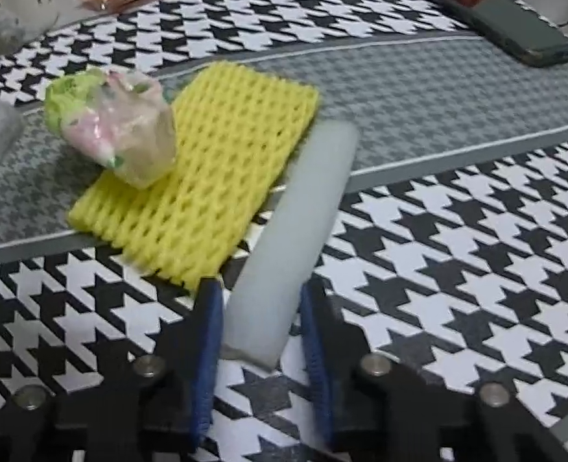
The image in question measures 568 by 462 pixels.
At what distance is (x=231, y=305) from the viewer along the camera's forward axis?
127 mm

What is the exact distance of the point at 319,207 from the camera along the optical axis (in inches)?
5.81

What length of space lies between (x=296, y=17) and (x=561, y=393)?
278 millimetres

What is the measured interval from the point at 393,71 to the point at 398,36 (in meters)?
0.05

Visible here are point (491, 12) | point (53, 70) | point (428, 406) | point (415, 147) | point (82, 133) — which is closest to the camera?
point (428, 406)

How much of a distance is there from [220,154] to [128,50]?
0.483 feet

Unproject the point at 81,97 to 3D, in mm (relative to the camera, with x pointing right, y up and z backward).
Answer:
(-79, 51, -134)

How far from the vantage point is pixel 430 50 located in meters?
0.23

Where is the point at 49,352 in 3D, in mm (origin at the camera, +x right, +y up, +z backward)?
(-84, -47, -122)

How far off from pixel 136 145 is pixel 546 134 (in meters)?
0.21

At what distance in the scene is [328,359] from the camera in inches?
3.50

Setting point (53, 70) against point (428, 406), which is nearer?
point (428, 406)

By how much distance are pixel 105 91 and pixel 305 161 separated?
86 millimetres

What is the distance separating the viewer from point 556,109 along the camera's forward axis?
0.20 metres

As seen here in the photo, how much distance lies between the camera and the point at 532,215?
0.15 meters

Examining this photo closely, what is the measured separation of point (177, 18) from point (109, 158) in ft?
0.65

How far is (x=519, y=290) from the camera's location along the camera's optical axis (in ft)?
0.44

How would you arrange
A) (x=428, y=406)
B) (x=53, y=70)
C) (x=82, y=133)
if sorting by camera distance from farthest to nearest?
1. (x=53, y=70)
2. (x=82, y=133)
3. (x=428, y=406)

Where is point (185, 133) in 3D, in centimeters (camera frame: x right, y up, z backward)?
(-4.3, 4.2, -16.6)

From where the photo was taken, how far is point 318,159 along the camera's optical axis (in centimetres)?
15.9

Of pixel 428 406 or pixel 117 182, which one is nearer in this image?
pixel 428 406

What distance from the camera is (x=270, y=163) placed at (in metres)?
0.16

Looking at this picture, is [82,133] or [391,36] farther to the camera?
[391,36]
